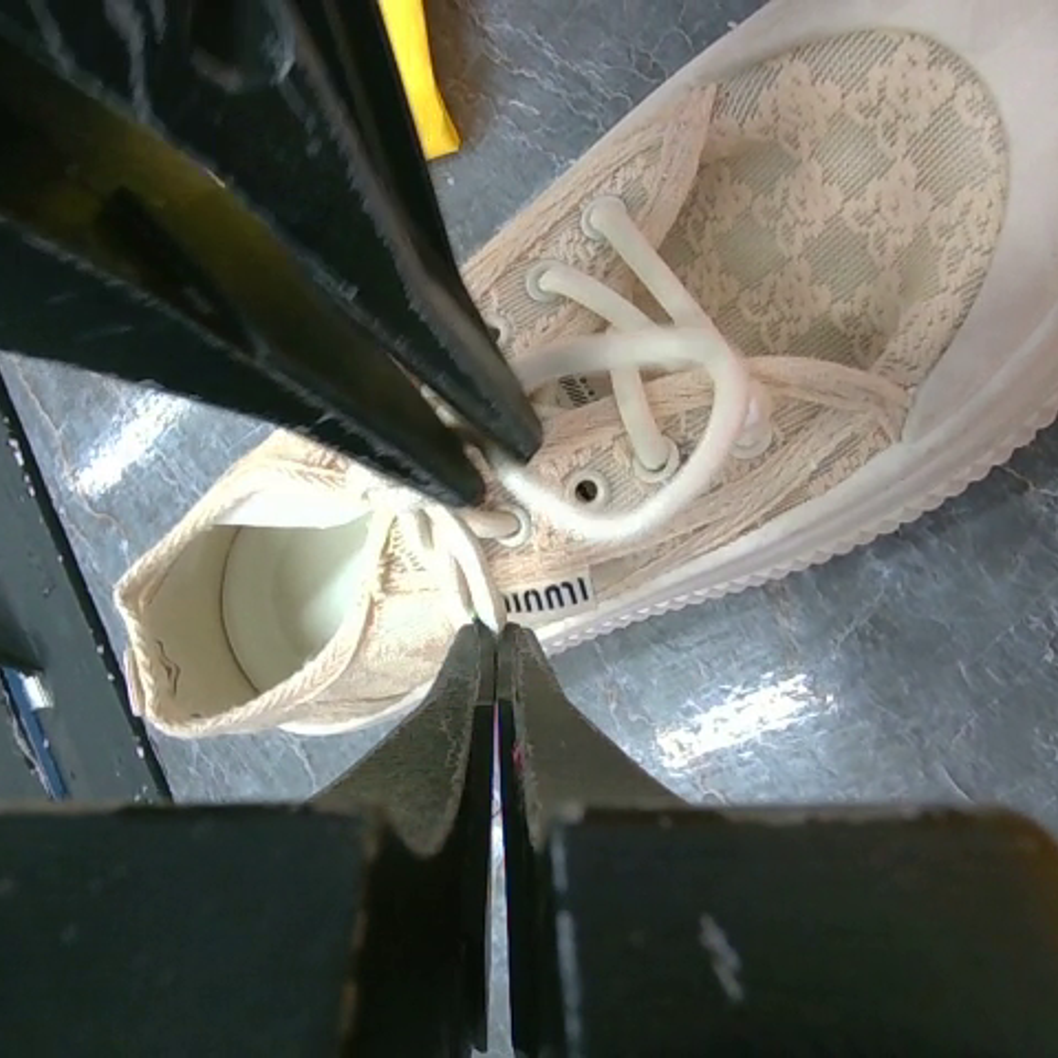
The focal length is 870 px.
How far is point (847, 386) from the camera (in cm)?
14.7
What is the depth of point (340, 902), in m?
0.03
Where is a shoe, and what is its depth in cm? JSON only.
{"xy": [840, 265], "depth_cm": 16.0}
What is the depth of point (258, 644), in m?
0.23
